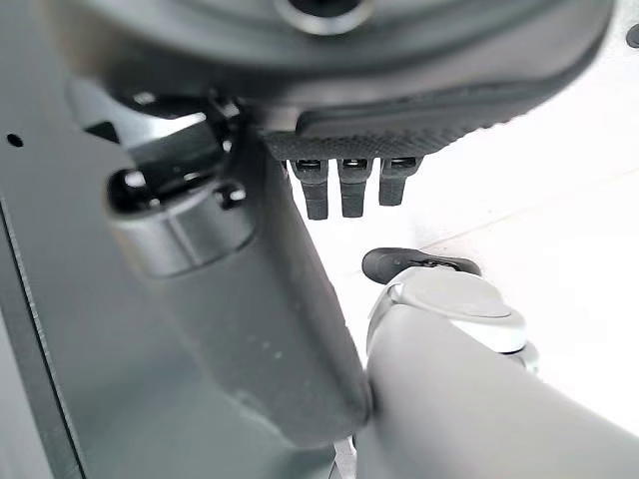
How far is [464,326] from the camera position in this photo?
0.210m

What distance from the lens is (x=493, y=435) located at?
0.088 metres

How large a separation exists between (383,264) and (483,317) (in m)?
0.253

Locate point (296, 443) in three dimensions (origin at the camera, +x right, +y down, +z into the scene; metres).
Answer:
(-0.007, 0.061, 0.094)

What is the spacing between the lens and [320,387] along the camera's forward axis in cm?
8.4

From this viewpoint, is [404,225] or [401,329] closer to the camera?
[401,329]

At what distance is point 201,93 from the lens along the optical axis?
0.051 m

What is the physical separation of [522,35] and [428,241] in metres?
0.472

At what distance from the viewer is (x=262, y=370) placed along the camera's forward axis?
74mm

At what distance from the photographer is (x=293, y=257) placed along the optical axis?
6.8 cm

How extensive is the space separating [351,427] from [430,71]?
0.102 meters

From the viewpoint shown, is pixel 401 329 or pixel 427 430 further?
pixel 401 329

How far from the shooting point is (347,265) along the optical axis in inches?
20.99

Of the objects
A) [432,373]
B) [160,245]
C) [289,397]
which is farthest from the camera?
[432,373]

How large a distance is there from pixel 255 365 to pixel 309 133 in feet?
0.182

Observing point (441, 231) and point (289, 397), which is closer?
point (289, 397)

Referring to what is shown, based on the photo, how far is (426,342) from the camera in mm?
132

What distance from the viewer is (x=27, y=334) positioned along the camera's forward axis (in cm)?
21.3

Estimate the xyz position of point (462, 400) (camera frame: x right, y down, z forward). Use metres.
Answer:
(0.048, 0.050, 0.098)

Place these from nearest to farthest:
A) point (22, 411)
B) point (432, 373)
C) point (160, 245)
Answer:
point (160, 245) → point (432, 373) → point (22, 411)

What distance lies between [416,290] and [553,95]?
0.571ft

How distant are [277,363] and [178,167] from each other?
0.050 m

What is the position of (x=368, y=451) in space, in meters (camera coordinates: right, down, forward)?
(0.019, 0.074, 0.109)
